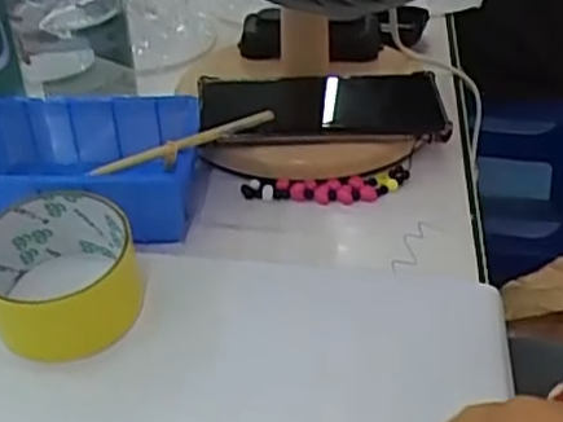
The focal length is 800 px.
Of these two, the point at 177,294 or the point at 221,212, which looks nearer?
the point at 177,294

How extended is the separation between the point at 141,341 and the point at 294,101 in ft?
0.81

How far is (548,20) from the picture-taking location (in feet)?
3.54

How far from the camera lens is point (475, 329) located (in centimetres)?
41.7

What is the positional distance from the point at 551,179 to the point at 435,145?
1.29 m

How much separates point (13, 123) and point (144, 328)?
7.77 inches

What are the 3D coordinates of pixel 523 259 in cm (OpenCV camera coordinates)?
(44.3, 8.9, 148.6)

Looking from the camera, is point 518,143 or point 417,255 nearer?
point 417,255

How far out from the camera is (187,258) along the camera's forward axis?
46.7cm

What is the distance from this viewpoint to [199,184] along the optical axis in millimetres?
530

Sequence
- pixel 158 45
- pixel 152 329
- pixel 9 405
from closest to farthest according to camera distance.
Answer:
pixel 9 405 → pixel 152 329 → pixel 158 45

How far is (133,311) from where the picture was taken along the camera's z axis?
0.42m

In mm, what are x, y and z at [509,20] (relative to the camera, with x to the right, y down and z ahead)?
(299, -251, 1064)

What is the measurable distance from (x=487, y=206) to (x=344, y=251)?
140.8cm

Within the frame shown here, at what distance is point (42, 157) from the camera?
547 millimetres

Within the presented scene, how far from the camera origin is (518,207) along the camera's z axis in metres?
1.80

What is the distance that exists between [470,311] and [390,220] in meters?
0.09

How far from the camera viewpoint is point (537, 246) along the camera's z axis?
4.848 feet

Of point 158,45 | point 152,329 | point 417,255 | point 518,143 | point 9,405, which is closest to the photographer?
point 9,405

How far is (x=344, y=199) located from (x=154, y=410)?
0.635ft

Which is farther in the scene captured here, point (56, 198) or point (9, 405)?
point (56, 198)

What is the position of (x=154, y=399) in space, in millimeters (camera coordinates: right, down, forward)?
(-62, 92, 388)

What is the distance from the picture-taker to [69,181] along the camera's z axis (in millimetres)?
458
